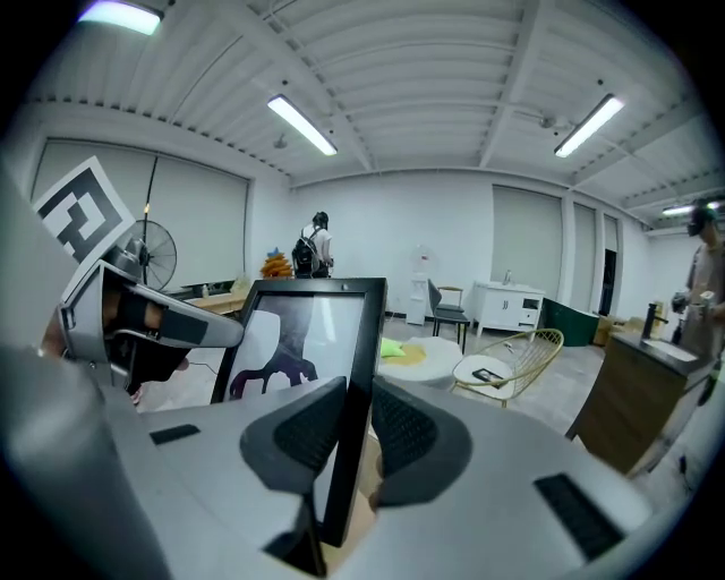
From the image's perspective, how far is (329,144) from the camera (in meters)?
1.73

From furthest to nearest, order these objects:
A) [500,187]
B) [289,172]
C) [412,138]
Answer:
[289,172] > [500,187] > [412,138]

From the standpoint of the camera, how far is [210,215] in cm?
206.4

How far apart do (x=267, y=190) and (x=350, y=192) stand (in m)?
1.61

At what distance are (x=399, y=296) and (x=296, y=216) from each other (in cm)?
276.3

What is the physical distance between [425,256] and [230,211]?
339.9 centimetres

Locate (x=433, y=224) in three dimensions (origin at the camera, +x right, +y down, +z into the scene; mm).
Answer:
(1195, -1177, 2621)

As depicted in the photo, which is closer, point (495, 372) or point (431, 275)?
point (495, 372)

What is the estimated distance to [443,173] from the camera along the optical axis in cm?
240.8

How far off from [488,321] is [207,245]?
4.47 meters

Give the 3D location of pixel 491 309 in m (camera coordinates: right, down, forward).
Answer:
(1.844, 0.210, 2.100)

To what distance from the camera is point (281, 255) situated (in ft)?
10.25

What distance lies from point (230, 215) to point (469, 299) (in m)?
4.36

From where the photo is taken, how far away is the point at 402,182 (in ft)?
8.73

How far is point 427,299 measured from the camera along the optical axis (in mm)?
2654

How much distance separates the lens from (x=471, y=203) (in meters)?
2.35

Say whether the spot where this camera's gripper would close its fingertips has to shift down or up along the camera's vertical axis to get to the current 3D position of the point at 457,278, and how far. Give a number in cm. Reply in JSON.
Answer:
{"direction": "up", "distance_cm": 33.6}

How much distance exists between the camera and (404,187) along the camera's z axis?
266.6 cm

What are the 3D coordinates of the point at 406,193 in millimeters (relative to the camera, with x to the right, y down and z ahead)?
(772, -1782, 2678)

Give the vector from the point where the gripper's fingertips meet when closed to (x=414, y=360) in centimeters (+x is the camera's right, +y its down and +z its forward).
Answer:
(42.5, 47.4, 118.4)

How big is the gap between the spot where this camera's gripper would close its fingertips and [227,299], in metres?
2.57

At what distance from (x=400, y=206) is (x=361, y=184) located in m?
0.88

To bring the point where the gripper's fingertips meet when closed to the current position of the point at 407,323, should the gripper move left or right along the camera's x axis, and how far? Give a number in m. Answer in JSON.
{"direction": "right", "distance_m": 0.757}

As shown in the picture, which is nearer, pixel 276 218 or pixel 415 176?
pixel 415 176

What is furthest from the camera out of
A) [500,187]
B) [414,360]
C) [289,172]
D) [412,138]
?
[289,172]

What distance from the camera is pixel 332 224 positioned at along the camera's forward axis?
3208mm

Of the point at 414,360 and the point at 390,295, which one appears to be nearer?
the point at 414,360
